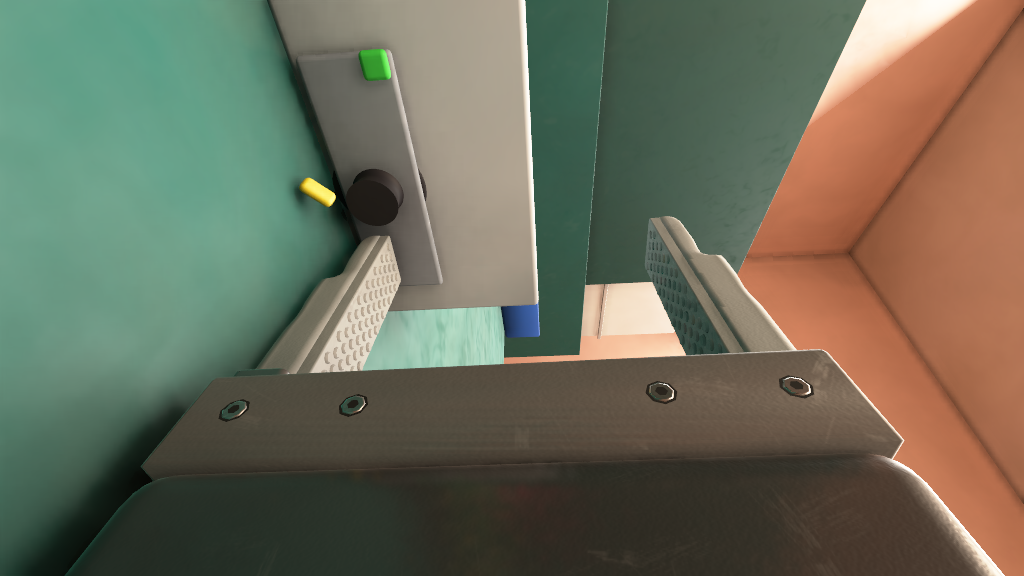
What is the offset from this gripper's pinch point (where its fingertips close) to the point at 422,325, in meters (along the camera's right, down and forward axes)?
(-0.056, 0.037, 0.101)

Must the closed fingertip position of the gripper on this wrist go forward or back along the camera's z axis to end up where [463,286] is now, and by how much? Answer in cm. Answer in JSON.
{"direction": "forward", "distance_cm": 1.9}

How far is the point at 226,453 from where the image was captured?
0.067 m

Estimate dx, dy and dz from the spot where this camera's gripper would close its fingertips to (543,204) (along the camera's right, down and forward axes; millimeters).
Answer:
(73, -188, 895)

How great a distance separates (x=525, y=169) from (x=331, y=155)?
0.209ft

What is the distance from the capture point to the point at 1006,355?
164.2cm

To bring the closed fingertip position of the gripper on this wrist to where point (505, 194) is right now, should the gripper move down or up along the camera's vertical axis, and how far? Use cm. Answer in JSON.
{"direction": "up", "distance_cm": 1.9}

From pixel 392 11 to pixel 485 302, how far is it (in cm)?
10.9

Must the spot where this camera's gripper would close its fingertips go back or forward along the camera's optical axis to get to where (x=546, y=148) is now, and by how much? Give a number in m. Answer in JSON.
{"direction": "forward", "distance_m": 0.780}

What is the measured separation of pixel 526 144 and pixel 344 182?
63 mm

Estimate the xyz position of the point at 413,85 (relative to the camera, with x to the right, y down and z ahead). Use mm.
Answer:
(-30, -61, 131)

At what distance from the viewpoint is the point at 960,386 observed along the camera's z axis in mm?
1828

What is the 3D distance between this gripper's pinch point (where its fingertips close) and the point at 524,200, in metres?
0.019

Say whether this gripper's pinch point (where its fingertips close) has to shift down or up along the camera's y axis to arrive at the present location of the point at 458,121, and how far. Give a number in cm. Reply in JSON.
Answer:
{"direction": "up", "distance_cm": 3.9}

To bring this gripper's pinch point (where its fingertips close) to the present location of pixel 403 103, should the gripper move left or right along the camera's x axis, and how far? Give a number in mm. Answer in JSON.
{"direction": "left", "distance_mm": 36}

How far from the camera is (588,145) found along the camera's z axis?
3.075ft

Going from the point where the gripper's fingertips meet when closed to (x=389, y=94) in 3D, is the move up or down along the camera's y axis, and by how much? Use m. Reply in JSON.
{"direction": "up", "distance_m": 0.044}

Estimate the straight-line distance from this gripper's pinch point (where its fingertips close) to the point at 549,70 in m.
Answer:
0.767

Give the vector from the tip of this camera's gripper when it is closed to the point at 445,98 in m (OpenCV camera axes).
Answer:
(-0.023, -0.044, -0.029)

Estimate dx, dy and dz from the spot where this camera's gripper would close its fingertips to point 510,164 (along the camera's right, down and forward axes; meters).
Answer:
(-0.003, -0.028, -0.016)
